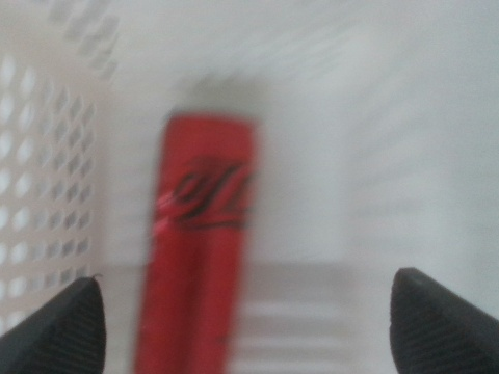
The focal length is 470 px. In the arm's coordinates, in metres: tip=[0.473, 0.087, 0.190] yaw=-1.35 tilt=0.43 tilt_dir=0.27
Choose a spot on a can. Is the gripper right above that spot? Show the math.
Can: pixel (201, 239)
Going straight down, the gripper lands at: (247, 266)
Error right in the picture ≈ -0.022 m
Error up in the picture ≈ 0.014 m
Picture right, in the arm's axes = (cos(yaw), sin(yaw)) = (cos(-1.35), sin(-1.35)) = (0.219, -0.976)
Picture up, in the arm's axes = (-sin(yaw), cos(yaw)) = (0.976, 0.219)
Move = error right × picture right + error up × picture up = -0.022 × (0.219, -0.976) + 0.014 × (0.976, 0.219) = (0.009, 0.025) m
New position = tip + move = (0.473, 0.087) + (0.009, 0.025) = (0.482, 0.112) m
Distance to move = √(0.009² + 0.025²) = 0.027 m
Lined up (within 0.02 m)? 0.027 ≥ 0.02, so no
